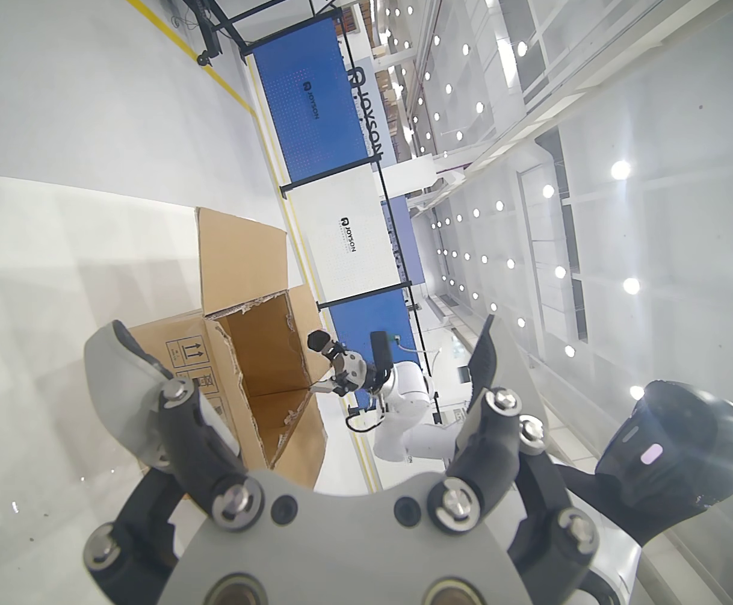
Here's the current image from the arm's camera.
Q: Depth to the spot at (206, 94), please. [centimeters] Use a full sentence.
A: From the lens, the spot at (206, 94) is about 196.9 centimeters away.
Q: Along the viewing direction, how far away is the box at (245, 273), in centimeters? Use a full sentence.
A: Looking through the camera, the box at (245, 273) is about 39.4 centimeters away.
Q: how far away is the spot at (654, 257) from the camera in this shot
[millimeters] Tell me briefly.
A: The depth of the spot at (654, 257) is 3648 millimeters.
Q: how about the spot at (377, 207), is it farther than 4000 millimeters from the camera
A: no
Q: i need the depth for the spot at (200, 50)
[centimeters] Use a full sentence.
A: Along the camera's viewing axis, the spot at (200, 50) is 200.5 centimeters out.
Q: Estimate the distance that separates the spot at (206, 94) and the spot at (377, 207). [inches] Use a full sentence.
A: The vector from the spot at (206, 94) to the spot at (377, 207) has a length of 69.4 inches.
